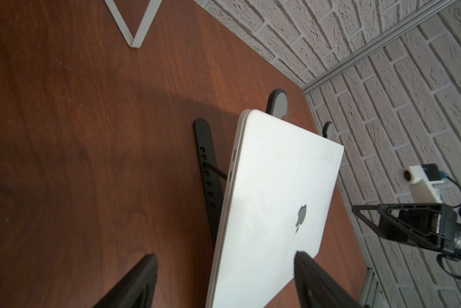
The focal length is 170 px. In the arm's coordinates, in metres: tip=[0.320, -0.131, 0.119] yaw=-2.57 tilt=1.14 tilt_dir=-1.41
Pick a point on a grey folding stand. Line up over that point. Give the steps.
Grey folding stand: pixel (207, 161)
Going straight down, the gripper lands at: (152, 262)
Gap right in the image: about 0.051 m
Gap up in the image: about 0.118 m
Image right, in the arm's axes = (cos(yaw), sin(yaw)) = (cos(-2.57), sin(-2.57)) = (-0.841, -0.541)
Image up, in the arm's axes = (-sin(yaw), cos(yaw)) = (0.541, -0.841)
Move = gap right * image right + gap up * image up = 0.051 * (-0.841, -0.541) + 0.118 * (0.541, -0.841) = (0.021, -0.127) m
New position = tip + move = (0.320, -0.131) + (0.021, -0.127) = (0.341, -0.258) m
Length of the move = sqrt(0.021^2 + (-0.127)^2) = 0.129 m
Already lined up (within 0.02 m)? 0.129 >= 0.02, so no
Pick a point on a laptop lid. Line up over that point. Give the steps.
Laptop lid: pixel (278, 174)
Going straight down, the gripper lands at: (152, 262)
Gap right in the image: about 0.075 m
Gap up in the image: about 0.073 m
Image right, in the arm's axes = (cos(yaw), sin(yaw)) = (cos(-2.57), sin(-2.57)) = (-0.841, -0.541)
Image up, in the arm's axes = (-sin(yaw), cos(yaw)) = (0.541, -0.841)
Move = gap right * image right + gap up * image up = 0.075 * (-0.841, -0.541) + 0.073 * (0.541, -0.841) = (-0.024, -0.102) m
New position = tip + move = (0.320, -0.131) + (-0.024, -0.102) = (0.296, -0.233) m
Length of the move = sqrt((-0.024)^2 + (-0.102)^2) = 0.105 m
Already lined up (within 0.02 m)? 0.105 >= 0.02, so no
